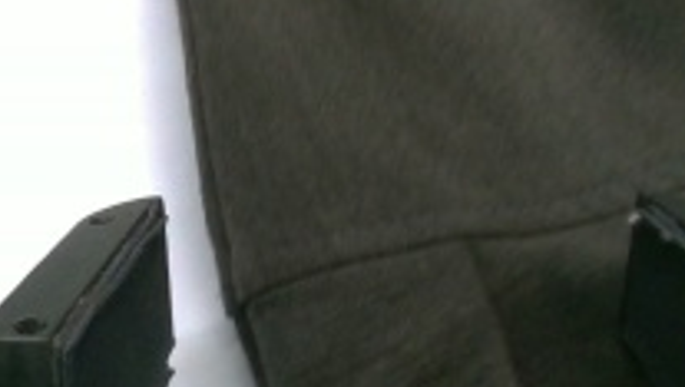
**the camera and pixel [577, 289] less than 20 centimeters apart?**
yep

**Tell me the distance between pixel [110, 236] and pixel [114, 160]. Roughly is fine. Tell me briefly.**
About 6 centimeters apart.

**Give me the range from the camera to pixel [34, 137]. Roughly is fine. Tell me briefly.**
15 centimeters, roughly.

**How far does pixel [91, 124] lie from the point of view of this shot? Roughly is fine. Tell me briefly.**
That's 15 centimeters.

